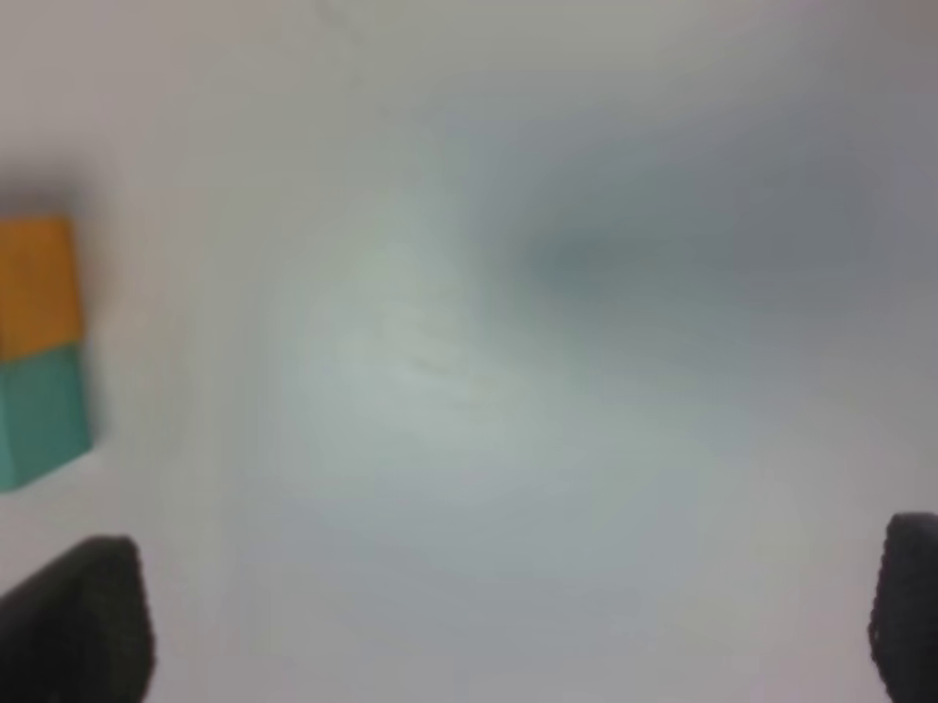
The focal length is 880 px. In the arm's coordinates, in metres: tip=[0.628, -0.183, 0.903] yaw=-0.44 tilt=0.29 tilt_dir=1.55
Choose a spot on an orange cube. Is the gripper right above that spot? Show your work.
Orange cube: at (40, 303)
Where the gripper would land: (537, 399)
Offset right in the image ≈ -0.145 m
Offset up in the image ≈ 0.029 m
Image right, in the arm's axes = (cos(yaw), sin(yaw)) = (cos(-0.44), sin(-0.44)) = (0.905, -0.426)
Image up, in the arm's axes = (-sin(yaw), cos(yaw)) = (0.426, 0.905)
Move = offset right × image right + offset up × image up = -0.145 × (0.905, -0.426) + 0.029 × (0.426, 0.905) = (-0.119, 0.088) m
Goal = tip + move = (0.628, -0.183) + (-0.119, 0.088) = (0.509, -0.095) m
Length of the move = √((-0.119)² + 0.088²) = 0.148 m
Lined up (within 0.02 m)? 0.148 ≥ 0.02, so no
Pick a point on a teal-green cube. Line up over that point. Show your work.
Teal-green cube: at (53, 369)
Where the gripper would land: (537, 399)
Offset right in the image ≈ -0.145 m
Offset up in the image ≈ 0.008 m
Image right, in the arm's axes = (cos(yaw), sin(yaw)) = (cos(-0.44), sin(-0.44)) = (0.905, -0.426)
Image up, in the arm's axes = (-sin(yaw), cos(yaw)) = (0.426, 0.905)
Move = offset right × image right + offset up × image up = -0.145 × (0.905, -0.426) + 0.008 × (0.426, 0.905) = (-0.128, 0.069) m
Goal = tip + move = (0.628, -0.183) + (-0.128, 0.069) = (0.500, -0.114) m
Length of the move = √((-0.128)² + 0.069²) = 0.145 m
Lined up to begin with (within 0.02 m)? 0.145 ≥ 0.02, so no
